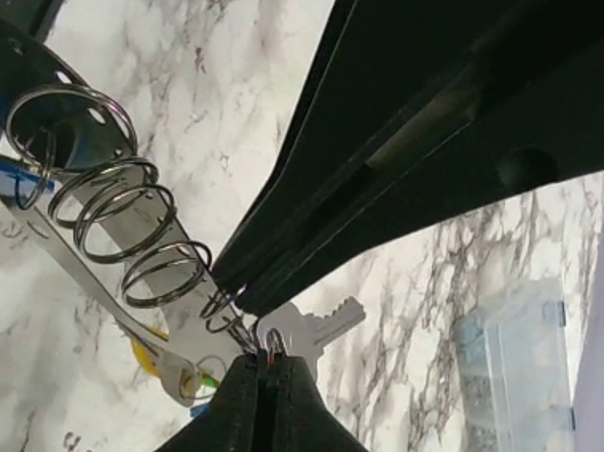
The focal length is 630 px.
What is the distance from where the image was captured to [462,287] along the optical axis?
55.7 cm

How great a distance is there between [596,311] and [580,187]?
164 millimetres

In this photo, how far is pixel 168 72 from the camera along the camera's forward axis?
0.342 metres

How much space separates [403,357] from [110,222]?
15.05 inches

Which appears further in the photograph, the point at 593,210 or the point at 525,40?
the point at 593,210

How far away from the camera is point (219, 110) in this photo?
36.5 centimetres

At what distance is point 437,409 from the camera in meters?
0.525

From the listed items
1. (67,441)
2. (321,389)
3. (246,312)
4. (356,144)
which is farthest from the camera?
(321,389)

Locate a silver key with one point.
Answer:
(316, 328)

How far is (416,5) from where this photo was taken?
0.087m

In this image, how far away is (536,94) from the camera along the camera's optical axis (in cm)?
8.5

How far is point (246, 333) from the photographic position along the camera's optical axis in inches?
5.89

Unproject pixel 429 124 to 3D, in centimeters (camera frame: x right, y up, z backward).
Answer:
(2.1, 1.6, -10.5)

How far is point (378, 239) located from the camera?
120 mm

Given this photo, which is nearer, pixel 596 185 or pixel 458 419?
pixel 458 419

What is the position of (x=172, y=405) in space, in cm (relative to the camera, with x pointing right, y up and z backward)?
(-7.0, -9.8, -33.3)

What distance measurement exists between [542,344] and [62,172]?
0.537 m

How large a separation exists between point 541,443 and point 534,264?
0.188 m
